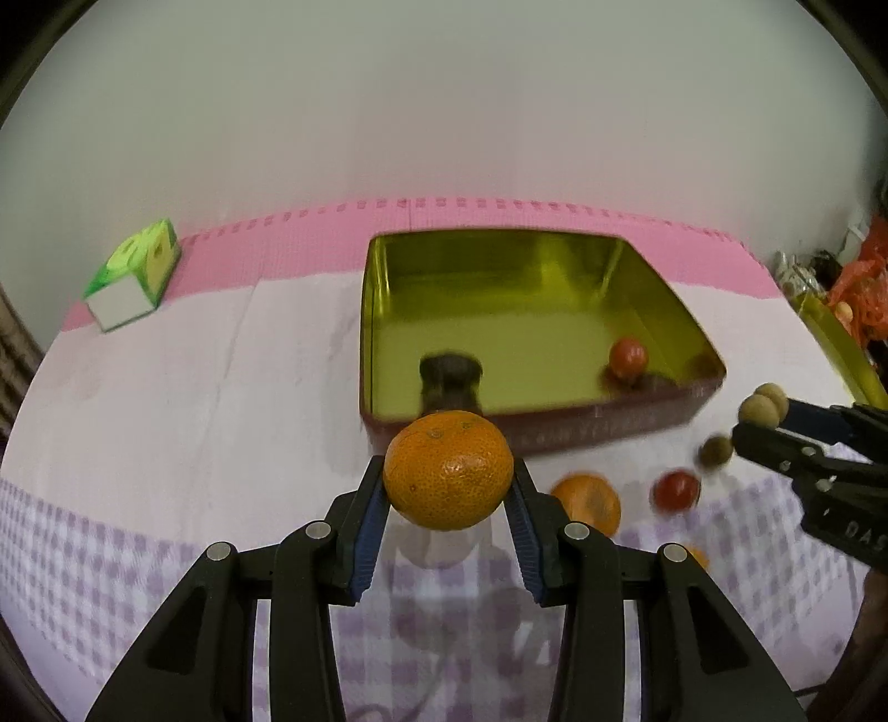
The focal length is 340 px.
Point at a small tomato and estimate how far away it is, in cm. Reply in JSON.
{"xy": [629, 357], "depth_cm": 21.0}
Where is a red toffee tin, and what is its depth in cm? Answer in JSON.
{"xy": [583, 431], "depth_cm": 17.7}
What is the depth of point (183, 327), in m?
0.253
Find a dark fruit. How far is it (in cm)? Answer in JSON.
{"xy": [450, 372], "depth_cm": 19.1}
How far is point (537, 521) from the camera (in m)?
0.081
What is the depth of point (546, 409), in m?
0.153
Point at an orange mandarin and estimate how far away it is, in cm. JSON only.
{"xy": [447, 470], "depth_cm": 9.3}
